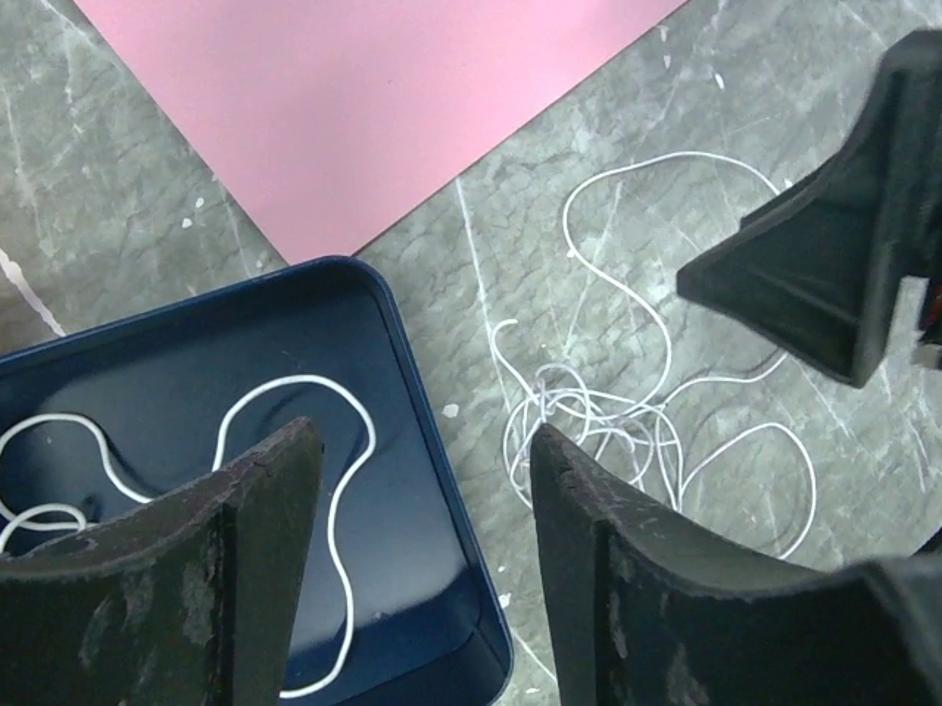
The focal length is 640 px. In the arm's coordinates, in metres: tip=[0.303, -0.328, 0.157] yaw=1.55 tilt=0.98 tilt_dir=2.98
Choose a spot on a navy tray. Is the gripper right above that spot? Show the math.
Navy tray: pixel (155, 371)
Going straight down, the gripper lands at: (370, 418)
Error right in the image ~ -0.092 m
Error up in the image ~ 0.018 m
Image right, in the arm's axes = (cos(yaw), sin(yaw)) = (cos(1.55), sin(1.55)) = (0.021, 1.000)
Image up, in the arm's axes = (-sin(yaw), cos(yaw)) = (-1.000, 0.021)
Move = error right * image right + error up * image up = -0.092 * (0.021, 1.000) + 0.018 * (-1.000, 0.021) = (-0.020, -0.092) m
Goal = tip + move = (0.303, -0.328) + (-0.020, -0.092) = (0.283, -0.420) m
Distance to move = sqrt((-0.020)**2 + (-0.092)**2) = 0.094 m
Lined up (within 0.02 m)? 0.094 >= 0.02, so no
